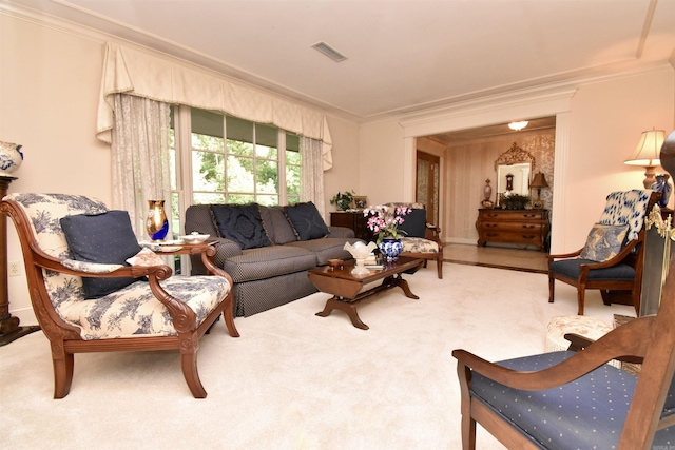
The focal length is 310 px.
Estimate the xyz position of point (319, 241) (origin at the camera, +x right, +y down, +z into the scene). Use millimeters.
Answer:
(-215, 197, 3617)

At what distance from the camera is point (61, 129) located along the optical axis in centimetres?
261

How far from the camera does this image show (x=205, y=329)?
1668 millimetres

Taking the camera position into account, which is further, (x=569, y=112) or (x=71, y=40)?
(x=569, y=112)

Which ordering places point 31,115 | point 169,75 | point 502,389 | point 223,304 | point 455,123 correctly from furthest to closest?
point 455,123 > point 169,75 > point 31,115 > point 223,304 > point 502,389

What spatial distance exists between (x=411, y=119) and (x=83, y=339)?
16.6 ft

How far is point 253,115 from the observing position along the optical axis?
3.94 metres

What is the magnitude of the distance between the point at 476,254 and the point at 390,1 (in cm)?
451

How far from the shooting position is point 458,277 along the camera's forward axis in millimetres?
3822

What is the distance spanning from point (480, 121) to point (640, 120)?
69.3 inches

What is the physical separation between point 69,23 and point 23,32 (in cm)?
32

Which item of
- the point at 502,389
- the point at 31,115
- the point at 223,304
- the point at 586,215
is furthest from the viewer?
the point at 586,215

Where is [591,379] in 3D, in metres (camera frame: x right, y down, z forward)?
(0.67, 0.41, 0.82)

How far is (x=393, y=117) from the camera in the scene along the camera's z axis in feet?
17.7

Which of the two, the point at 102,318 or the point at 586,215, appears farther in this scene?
the point at 586,215

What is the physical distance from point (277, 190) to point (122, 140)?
199 cm

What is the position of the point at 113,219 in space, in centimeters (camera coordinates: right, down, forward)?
(-133, -3, 184)

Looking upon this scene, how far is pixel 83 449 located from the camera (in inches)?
46.2

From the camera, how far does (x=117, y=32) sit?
9.04ft

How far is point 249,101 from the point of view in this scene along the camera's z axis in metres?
3.89

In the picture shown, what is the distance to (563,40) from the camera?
2.93 meters

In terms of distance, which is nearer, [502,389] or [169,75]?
[502,389]

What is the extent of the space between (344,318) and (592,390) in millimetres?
1847
